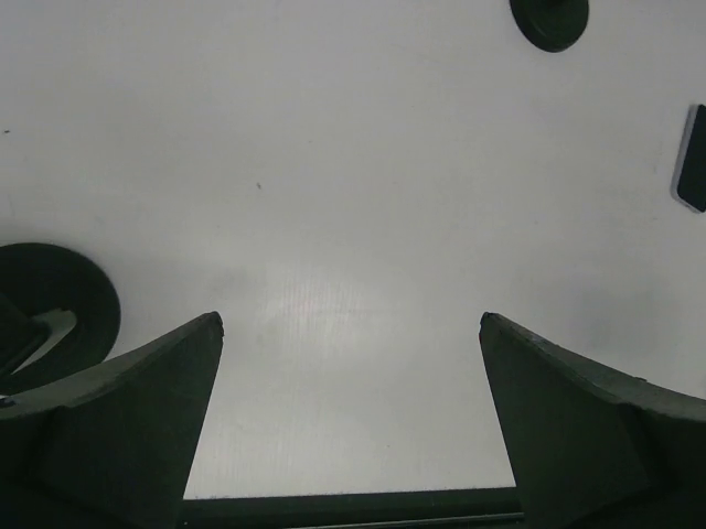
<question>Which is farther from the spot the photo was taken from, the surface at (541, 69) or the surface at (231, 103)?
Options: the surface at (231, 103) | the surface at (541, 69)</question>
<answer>the surface at (541, 69)</answer>
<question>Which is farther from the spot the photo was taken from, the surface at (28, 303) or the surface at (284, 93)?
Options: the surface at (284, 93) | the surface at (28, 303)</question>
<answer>the surface at (284, 93)</answer>
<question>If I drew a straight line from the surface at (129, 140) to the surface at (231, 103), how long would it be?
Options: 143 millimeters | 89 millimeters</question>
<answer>89 millimeters</answer>
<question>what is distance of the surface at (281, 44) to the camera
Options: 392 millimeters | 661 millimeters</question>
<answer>392 millimeters</answer>
